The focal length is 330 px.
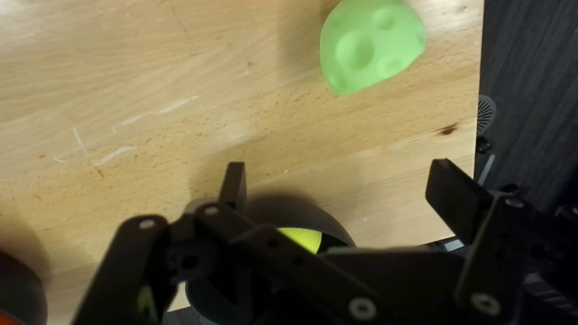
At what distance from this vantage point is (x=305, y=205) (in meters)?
0.350

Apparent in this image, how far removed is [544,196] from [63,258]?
1937mm

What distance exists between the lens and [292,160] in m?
0.332

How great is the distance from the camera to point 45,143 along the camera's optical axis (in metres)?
0.291

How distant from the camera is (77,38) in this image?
0.248 meters

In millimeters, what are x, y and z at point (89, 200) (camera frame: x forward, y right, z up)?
(332, -203, -42)

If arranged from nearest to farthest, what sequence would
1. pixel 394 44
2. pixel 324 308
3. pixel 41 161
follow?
pixel 324 308 → pixel 394 44 → pixel 41 161

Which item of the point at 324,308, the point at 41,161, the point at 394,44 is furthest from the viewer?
the point at 41,161

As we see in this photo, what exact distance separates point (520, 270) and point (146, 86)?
0.279 metres

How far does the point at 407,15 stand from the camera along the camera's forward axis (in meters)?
0.235

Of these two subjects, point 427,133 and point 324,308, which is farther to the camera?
point 427,133

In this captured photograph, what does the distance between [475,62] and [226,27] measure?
0.719 feet

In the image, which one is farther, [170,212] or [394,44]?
[170,212]

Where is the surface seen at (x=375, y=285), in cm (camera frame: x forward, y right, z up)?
(8.6, 2.2, -3.3)

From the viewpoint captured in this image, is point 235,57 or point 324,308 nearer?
point 324,308

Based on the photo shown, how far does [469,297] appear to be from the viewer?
73 millimetres

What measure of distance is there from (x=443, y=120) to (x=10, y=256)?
47.8 cm

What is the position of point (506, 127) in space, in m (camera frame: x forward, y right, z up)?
(1.368, 0.891, 0.132)

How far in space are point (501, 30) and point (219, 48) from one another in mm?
1225

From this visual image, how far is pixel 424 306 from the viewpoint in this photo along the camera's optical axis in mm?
80

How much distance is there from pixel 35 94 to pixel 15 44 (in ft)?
0.129

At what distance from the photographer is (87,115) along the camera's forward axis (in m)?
0.283

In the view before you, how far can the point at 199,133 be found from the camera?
306mm
